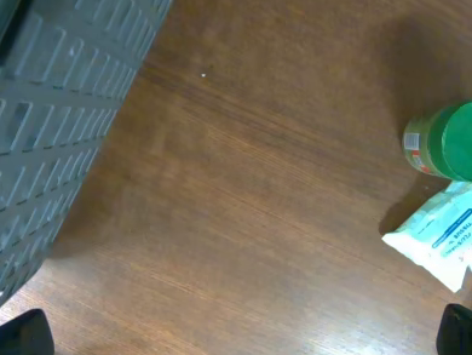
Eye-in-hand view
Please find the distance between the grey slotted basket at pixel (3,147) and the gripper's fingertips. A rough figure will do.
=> 0.15 metres
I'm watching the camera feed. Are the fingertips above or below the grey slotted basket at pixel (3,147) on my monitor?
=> below
